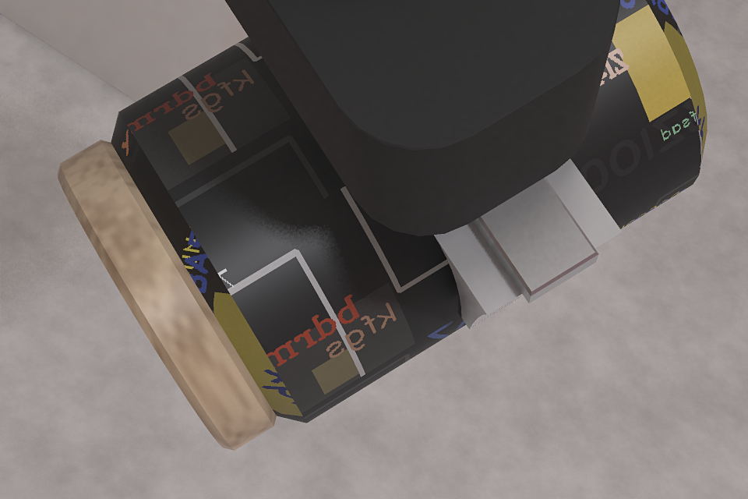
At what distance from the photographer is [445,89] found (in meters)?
0.21

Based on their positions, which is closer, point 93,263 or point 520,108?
point 520,108

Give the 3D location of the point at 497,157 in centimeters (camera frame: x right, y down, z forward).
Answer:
(1.9, -1.4, 21.9)

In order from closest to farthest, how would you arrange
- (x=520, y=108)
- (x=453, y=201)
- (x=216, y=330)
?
1. (x=520, y=108)
2. (x=453, y=201)
3. (x=216, y=330)

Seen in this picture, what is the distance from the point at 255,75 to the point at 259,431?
0.275 feet

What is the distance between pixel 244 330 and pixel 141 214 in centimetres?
3.4

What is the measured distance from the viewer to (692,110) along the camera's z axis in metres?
0.33

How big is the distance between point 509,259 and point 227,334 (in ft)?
0.30

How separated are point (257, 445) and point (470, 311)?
1.31 meters

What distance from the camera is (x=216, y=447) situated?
1.58 m

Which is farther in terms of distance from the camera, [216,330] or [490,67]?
[216,330]

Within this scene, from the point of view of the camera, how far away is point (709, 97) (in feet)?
7.08

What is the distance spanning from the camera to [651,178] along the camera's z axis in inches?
13.16

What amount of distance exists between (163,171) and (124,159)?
0.65 inches

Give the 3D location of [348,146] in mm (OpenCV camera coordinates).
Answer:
(-4, -16, 219)

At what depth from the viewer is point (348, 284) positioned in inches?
12.30

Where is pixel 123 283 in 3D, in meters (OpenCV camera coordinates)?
(-0.054, 0.007, 0.307)

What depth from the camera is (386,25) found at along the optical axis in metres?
0.21

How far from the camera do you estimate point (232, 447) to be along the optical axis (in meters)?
0.34

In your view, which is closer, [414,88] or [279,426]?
[414,88]

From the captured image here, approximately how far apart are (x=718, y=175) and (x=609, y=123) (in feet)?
5.87

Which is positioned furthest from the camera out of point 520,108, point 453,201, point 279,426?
point 279,426

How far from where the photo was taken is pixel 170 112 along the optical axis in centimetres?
32.2
